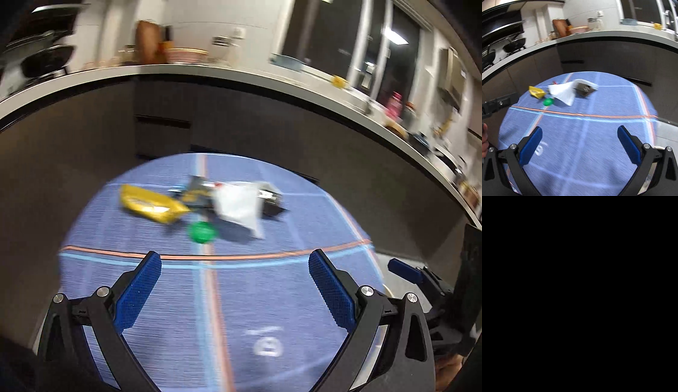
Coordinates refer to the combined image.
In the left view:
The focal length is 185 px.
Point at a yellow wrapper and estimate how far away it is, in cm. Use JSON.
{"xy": [151, 206], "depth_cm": 25.5}
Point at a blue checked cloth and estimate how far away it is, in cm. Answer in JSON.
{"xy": [271, 301], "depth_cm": 20.2}
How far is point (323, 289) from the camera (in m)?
0.084
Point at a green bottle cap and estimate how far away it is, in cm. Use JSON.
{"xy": [201, 231], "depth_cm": 25.9}
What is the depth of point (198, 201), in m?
0.287
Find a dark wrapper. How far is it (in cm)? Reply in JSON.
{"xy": [271, 200], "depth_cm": 31.2}
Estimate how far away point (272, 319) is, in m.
0.183
